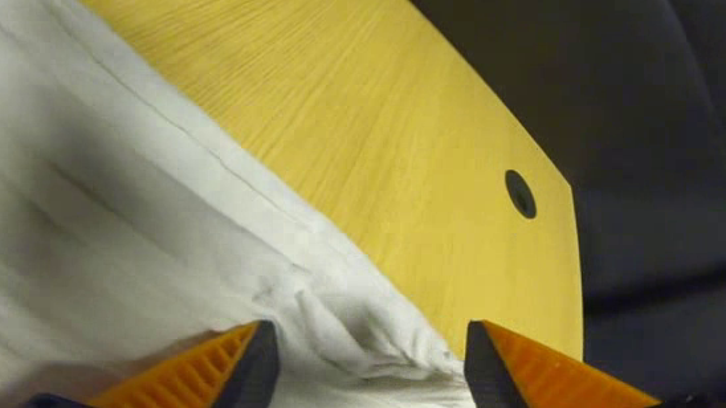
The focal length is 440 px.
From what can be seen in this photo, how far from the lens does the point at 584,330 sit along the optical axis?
58.3 cm

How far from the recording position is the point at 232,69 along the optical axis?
202 millimetres

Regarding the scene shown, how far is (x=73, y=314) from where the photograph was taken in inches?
4.45

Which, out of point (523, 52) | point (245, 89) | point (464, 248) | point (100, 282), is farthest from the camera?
point (523, 52)

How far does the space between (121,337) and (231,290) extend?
0.159 ft

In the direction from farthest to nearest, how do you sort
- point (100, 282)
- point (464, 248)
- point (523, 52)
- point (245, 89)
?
point (523, 52) → point (464, 248) → point (245, 89) → point (100, 282)

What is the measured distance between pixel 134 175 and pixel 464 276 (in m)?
0.21

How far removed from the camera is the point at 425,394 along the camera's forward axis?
7.49 inches

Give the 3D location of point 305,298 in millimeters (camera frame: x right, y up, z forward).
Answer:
(-24, -45, 173)

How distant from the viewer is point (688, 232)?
49.1 centimetres

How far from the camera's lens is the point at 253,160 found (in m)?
0.18

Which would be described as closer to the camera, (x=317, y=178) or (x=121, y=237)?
(x=121, y=237)

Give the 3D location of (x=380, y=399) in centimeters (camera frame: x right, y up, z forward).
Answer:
(0.8, -10.2, 17.7)

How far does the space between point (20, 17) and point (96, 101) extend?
2.34 inches

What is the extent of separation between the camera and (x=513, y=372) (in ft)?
0.37

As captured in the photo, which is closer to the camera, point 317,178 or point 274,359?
point 274,359

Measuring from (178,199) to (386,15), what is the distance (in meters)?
0.30

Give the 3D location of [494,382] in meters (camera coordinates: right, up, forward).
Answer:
(0.038, -0.062, 0.113)

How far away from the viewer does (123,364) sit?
4.58 inches

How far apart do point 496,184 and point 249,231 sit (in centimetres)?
26.1

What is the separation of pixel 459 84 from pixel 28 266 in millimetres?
402

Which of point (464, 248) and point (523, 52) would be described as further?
point (523, 52)

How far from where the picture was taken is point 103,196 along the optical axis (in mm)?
134
